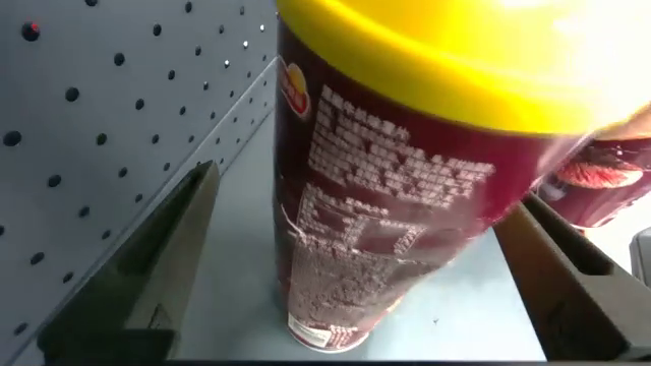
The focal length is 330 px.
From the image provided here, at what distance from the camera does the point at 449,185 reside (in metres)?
0.06

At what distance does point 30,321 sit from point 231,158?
0.16m

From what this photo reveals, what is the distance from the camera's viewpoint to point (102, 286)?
0.239ft

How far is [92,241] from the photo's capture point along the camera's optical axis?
0.17 meters

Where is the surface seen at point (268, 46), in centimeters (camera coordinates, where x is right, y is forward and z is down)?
(-4.6, 27.1, -11.7)

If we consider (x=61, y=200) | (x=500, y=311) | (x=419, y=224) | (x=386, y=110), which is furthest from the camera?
(x=500, y=311)

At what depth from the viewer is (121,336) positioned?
0.06 m

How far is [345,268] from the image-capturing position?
0.322 feet

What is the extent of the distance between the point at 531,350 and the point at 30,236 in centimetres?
27.9

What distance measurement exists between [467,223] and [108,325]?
77mm

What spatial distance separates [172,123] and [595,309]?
20.1cm

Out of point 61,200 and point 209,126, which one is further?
point 209,126

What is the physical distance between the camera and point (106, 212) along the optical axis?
171 millimetres

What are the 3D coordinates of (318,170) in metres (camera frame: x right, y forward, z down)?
(-0.001, 0.070, -0.004)

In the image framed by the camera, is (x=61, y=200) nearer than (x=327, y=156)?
No

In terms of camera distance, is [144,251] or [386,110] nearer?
[386,110]

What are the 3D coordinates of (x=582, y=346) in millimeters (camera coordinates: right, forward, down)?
(58, 75, 35)

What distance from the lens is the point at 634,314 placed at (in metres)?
0.07

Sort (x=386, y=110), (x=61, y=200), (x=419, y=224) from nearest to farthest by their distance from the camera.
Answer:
(x=386, y=110) < (x=419, y=224) < (x=61, y=200)

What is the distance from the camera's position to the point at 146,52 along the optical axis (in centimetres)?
15.8

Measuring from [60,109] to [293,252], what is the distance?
11.0 centimetres

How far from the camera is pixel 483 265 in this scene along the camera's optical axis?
0.25 meters

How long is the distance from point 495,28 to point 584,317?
0.07m
